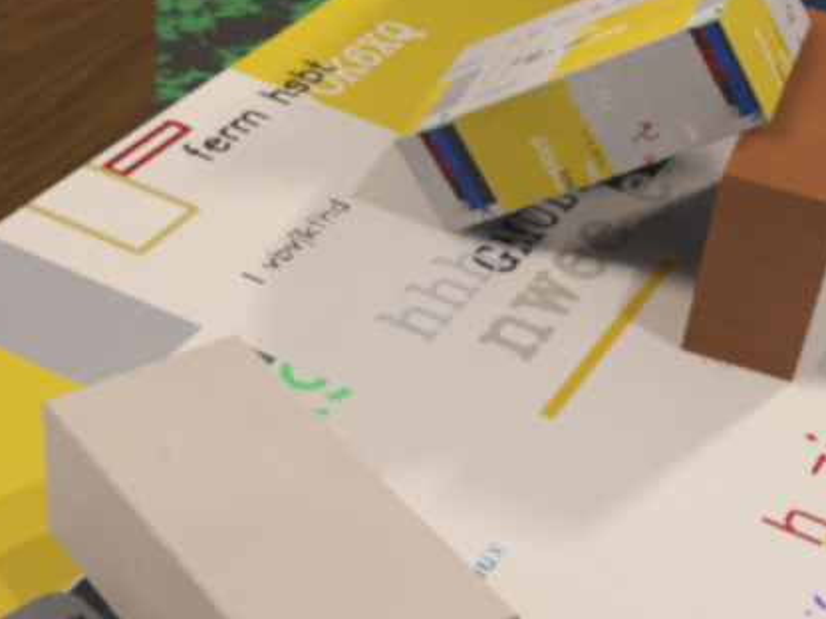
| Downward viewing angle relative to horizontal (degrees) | 37° |
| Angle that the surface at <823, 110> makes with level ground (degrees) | 0° |
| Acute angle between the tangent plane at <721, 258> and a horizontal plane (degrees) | 90° |
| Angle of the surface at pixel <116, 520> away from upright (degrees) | 0° |
